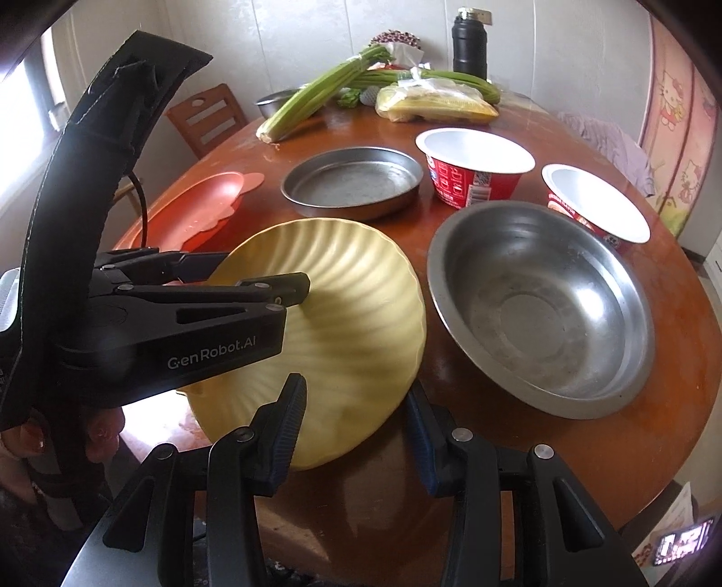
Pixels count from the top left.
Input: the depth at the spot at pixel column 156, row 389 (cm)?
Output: Estimated at 6.3 centimetres.
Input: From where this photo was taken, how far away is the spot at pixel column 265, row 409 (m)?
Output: 0.093 metres.
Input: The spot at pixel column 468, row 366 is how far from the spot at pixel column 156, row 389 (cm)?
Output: About 14.2 centimetres apart.
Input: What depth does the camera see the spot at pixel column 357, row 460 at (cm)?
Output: 12.1 centimetres from the camera.
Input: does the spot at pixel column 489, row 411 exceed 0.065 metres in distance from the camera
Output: Yes
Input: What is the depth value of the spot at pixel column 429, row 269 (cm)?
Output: 12.9 centimetres from the camera.
